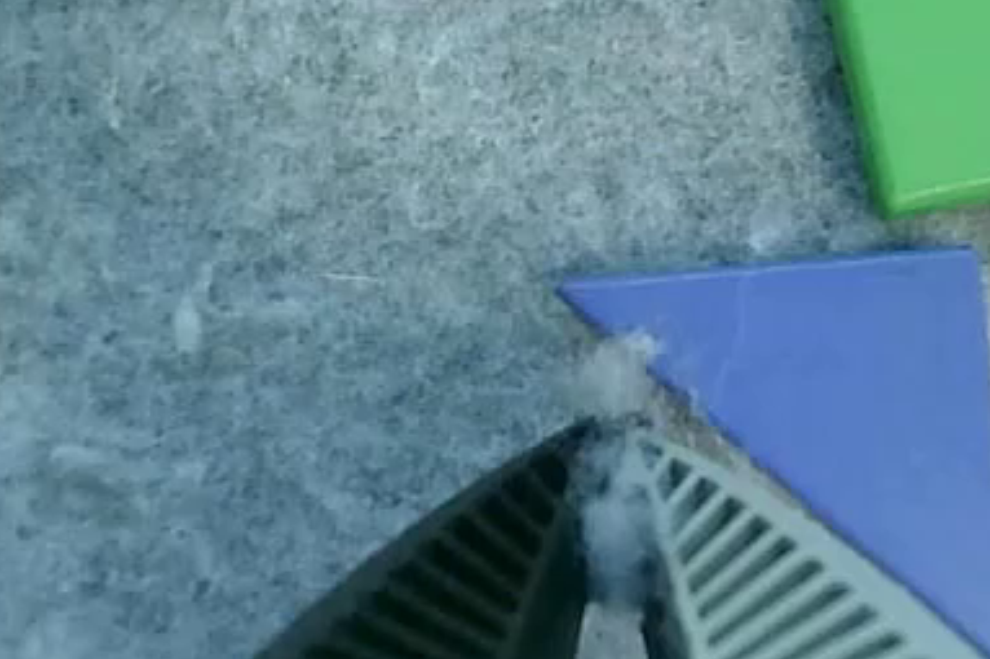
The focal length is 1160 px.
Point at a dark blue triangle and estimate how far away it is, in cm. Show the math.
Pixel: (841, 365)
Endpoints: (784, 485), (975, 263)
Apparent size = sqrt((975 - 784)**2 + (485 - 263)**2) = 293 px
True size ~ 3.2 cm
Depth = focal length * true size / apparent size = 1160 * 3.2 / 293 = 12.7 cm
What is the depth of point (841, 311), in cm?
12.8
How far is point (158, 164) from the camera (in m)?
0.146
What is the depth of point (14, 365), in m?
0.145
